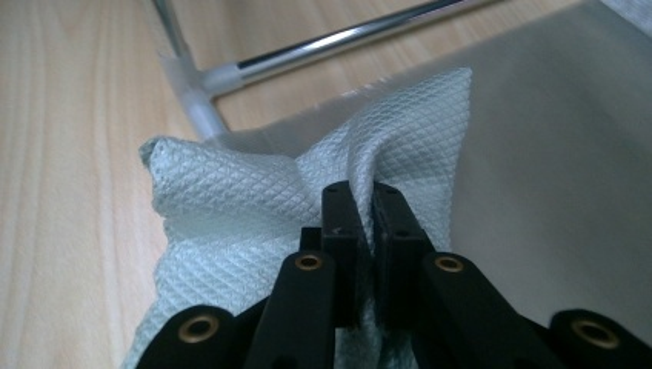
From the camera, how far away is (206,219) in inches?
3.62

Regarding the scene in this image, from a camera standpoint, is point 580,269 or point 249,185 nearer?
point 249,185

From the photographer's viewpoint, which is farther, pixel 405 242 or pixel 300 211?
pixel 300 211

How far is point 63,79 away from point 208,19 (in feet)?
0.229

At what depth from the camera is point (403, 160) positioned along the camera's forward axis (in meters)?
0.101

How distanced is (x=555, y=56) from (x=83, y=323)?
0.237 m

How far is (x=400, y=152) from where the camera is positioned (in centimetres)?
9.9

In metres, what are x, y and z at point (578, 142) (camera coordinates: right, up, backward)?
(0.115, 0.019, -0.150)

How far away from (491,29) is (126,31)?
0.187 m

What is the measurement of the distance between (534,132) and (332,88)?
94mm

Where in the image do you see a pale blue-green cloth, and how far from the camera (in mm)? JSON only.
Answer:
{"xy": [232, 223], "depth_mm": 93}

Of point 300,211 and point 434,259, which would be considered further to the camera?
point 300,211

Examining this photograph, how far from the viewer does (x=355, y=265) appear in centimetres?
7.3

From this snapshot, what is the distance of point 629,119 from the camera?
159 mm

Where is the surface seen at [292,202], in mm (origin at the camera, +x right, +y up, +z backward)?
(-9, -5, -96)

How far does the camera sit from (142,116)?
0.137 meters

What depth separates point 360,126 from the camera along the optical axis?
102 millimetres

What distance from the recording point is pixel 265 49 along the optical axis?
159 millimetres
